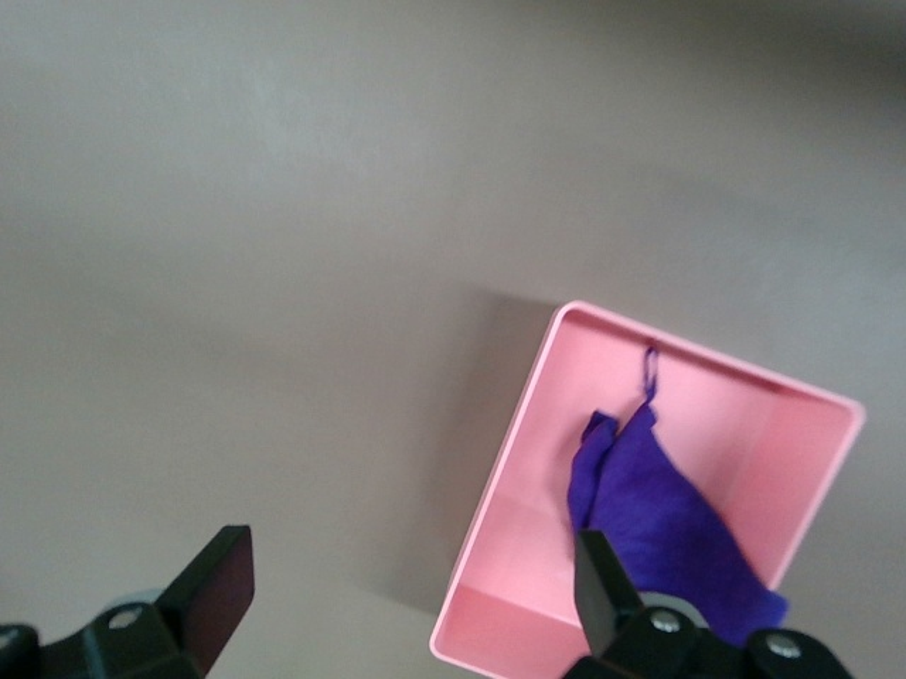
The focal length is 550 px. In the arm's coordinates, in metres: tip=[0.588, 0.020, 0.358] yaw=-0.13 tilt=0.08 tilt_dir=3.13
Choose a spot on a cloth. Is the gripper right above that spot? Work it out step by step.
Cloth: at (671, 541)
Where the gripper would land: (471, 356)
Offset right in the picture ≈ 0.188 m
Offset up in the picture ≈ -0.172 m
Picture right, in the arm's axes = (cos(yaw), sin(yaw)) = (cos(-0.13), sin(-0.13)) = (0.992, -0.130)
Picture up, in the arm's axes = (-sin(yaw), cos(yaw)) = (0.130, 0.992)
Move = offset right * picture right + offset up * picture up = 0.188 * (0.992, -0.130) + (-0.172) * (0.130, 0.992) = (0.164, -0.195) m
New position = tip + move = (0.588, 0.020) + (0.164, -0.195) = (0.752, -0.175) m
Distance to move = sqrt(0.164^2 + (-0.195)^2) = 0.255 m
Lined up (within 0.02 m)? 0.255 >= 0.02, so no
